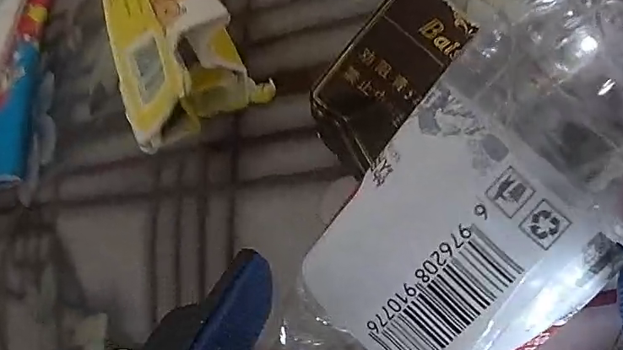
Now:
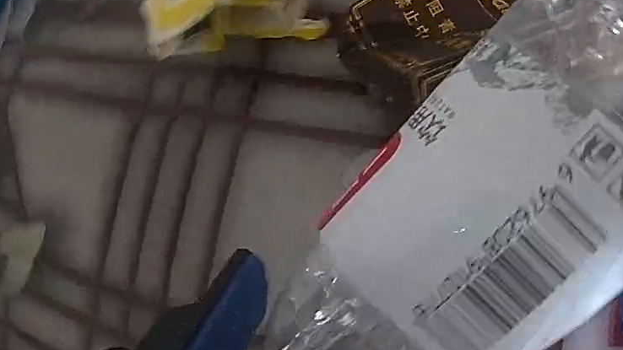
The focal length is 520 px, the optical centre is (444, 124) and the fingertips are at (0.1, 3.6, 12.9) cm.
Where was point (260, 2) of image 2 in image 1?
[214, 85]
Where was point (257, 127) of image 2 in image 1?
[245, 187]
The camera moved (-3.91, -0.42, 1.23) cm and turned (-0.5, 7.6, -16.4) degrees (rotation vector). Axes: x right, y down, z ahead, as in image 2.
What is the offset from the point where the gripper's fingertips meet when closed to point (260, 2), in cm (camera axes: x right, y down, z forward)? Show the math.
Match in image 1: (214, 85)
Lens distortion: large, but it has little effect on this depth
With the camera's turn undone = (214, 85) rotated by (0.5, -7.6, 16.4) degrees = (150, -1)
Shift in x = 150 - 260 = -110 px
Pixels from centre = 150 - 444 = -294 px
Depth = (focal length * move right - pixels from centre * move ahead) / shift = (520 * (-3.91) - (-294) * 1.23) / (-110) = (-2033.2 - (-361.62)) / (-110) = -1671.58 / (-110) = 15.2 cm
Right of the camera ≈ -5.7 cm
Down from the camera ≈ -3.8 cm
Offset = (right, down, depth) - fingertips = (-5.7, -3.8, 15.2) - (0.1, 3.6, 12.9) = (-5.8, -7.4, 2.3) cm
Between the fingers? no
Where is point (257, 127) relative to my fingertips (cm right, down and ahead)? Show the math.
Match in image 1: (245, 187)
Lens distortion: small
With the camera's turn undone = (245, 187) rotated by (0.5, -7.6, 16.4) degrees = (152, 114)
Shift in x = 152 - 257 = -105 px
Pixels from centre = 152 - 444 = -292 px
Depth = (focal length * move right - pixels from centre * move ahead) / shift = (520 * (-3.91) - (-292) * 1.23) / (-105) = (-2033.2 - (-359.16)) / (-105) = -1674.04 / (-105) = 15.9 cm
Right of the camera ≈ -6.0 cm
Down from the camera ≈ 0.1 cm
Offset = (right, down, depth) - fingertips = (-6.0, 0.1, 15.9) - (0.1, 3.6, 12.9) = (-6.1, -3.5, 3.0) cm
Between the fingers? no
